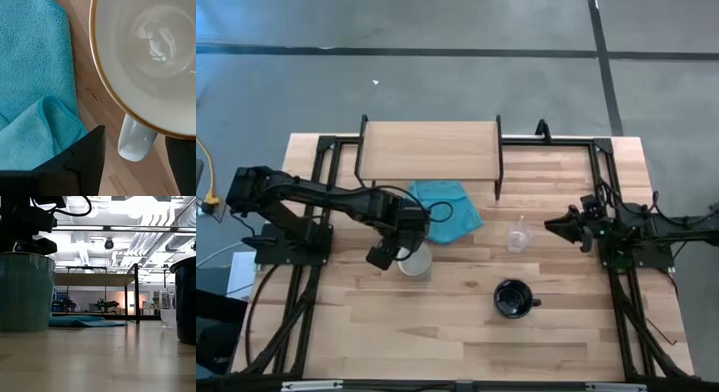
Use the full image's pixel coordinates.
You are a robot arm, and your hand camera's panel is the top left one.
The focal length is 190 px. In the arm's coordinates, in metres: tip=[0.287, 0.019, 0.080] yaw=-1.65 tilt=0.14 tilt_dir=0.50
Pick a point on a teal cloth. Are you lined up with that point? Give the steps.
Teal cloth: pixel (1, 84)
Where the gripper would land: (138, 102)
Offset right in the image ≈ -0.145 m
Offset up in the image ≈ 0.019 m
Image right, in the arm's axes = (cos(yaw), sin(yaw)) = (cos(-1.65), sin(-1.65)) = (-0.079, -0.997)
Image up, in the arm's axes = (-sin(yaw), cos(yaw)) = (0.997, -0.079)
Move = offset right × image right + offset up × image up = -0.145 × (-0.079, -0.997) + 0.019 × (0.997, -0.079) = (0.030, 0.143) m
Target = tip + move = (0.287, 0.019) + (0.030, 0.143) = (0.317, 0.162) m
Length of the move = √(0.030² + 0.143²) = 0.146 m
Lined up (within 0.02 m)? 0.146 ≥ 0.02, so no
